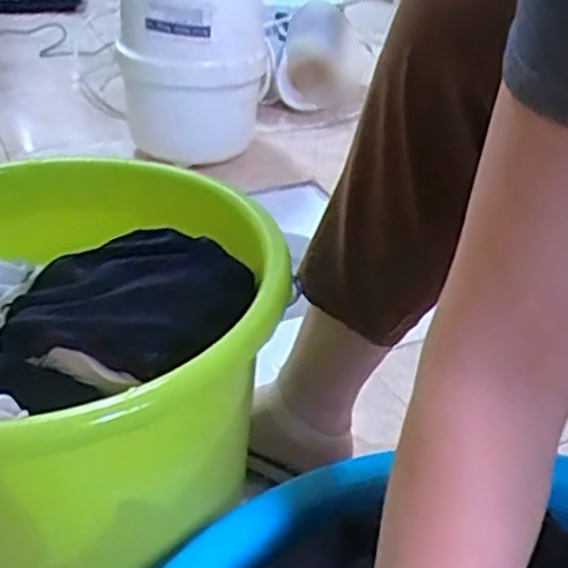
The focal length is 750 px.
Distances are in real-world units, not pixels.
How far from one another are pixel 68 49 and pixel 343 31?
0.61 m

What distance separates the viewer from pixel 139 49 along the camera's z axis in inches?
44.63

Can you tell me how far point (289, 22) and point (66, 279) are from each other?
3.535ft

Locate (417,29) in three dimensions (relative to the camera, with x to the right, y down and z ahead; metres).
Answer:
(0.080, -0.153, 0.456)

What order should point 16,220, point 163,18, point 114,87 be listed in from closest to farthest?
point 16,220
point 163,18
point 114,87

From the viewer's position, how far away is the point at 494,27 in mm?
482

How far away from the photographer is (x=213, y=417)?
43.9 centimetres

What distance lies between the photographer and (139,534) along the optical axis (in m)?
0.46

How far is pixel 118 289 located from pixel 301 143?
925 millimetres

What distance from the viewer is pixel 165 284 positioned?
483mm

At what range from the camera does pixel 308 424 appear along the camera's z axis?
659mm

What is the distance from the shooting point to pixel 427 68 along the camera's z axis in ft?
1.53

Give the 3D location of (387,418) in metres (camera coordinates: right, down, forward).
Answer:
(0.114, 0.148, 0.823)

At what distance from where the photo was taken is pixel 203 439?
0.44 metres

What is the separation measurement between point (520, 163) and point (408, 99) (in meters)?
0.18

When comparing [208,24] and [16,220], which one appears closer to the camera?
[16,220]

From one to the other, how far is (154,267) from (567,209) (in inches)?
10.95

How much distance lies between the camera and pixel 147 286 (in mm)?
481

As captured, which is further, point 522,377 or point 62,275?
point 62,275

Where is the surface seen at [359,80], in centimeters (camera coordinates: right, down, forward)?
(16.4, -44.2, 165.1)

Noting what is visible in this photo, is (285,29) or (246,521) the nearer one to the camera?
(246,521)

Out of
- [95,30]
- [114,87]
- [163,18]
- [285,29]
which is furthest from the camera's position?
[95,30]

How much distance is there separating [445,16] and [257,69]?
0.83 meters
